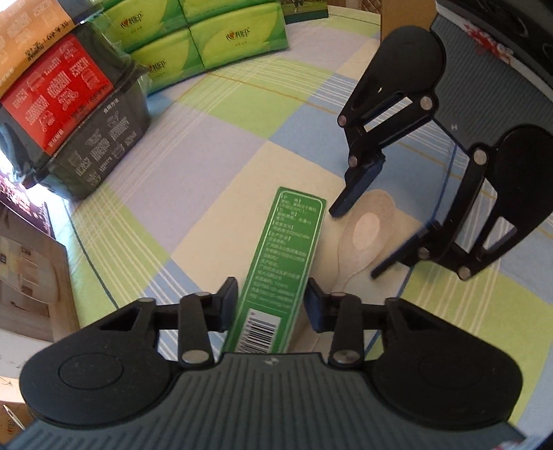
Question: At what distance from the camera does the surface at <407, 39> appear?
Answer: ~10.1 cm

Question: What's the camera's distance to the surface at <187, 80>?
Answer: ~34.4 cm

Question: Work out how far the surface at <153, 43> is from the camera's viewpoint.
Answer: ~27.3 cm

Question: Measured from the camera, is the surface at <479, 118> farther than the surface at <420, 241>? Return a boolean.
Answer: false

Question: Let me check the distance from the surface at <187, 80> to the surface at <153, 43>.
Answer: ~8.7 cm

Question: i need the depth for the surface at <439, 29>
Answer: ~8.1 cm

Question: What's the depth to the surface at <301, 341>?
Answer: ~16.1 cm

